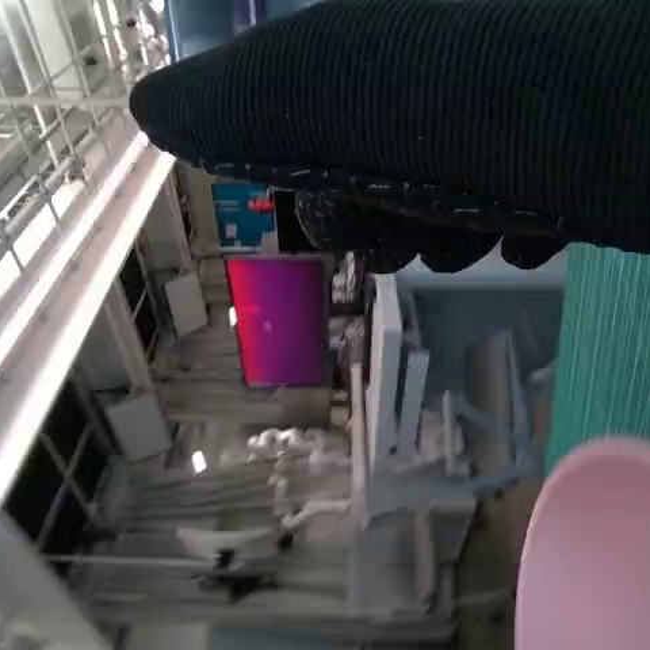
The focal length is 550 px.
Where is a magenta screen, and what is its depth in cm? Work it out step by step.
Location: (278, 318)
Edge pixels: (236, 320), (328, 320)
Size in pixels = 328 − 236 = 92 px
True size ≈ 31.9 cm
Depth = focal length × true size / size in pixels = 550 × 31.9 / 92 = 190.7 cm
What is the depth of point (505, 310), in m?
1.797
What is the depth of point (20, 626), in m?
3.323
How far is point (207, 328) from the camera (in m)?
5.933
